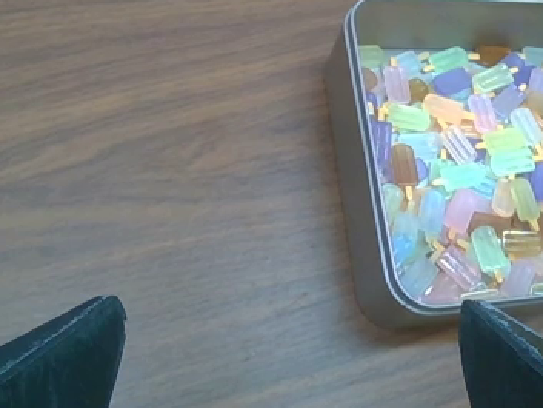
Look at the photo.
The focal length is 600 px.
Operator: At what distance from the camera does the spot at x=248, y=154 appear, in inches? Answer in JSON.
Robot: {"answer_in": 14.2}
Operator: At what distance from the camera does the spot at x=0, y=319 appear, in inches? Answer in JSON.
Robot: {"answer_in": 12.3}
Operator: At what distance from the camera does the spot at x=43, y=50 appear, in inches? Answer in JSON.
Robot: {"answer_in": 14.5}
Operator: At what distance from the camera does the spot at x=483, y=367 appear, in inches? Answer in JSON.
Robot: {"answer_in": 4.8}
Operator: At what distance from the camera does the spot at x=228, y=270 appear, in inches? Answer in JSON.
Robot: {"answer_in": 13.2}
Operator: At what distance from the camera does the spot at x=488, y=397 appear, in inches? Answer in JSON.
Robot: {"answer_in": 4.7}
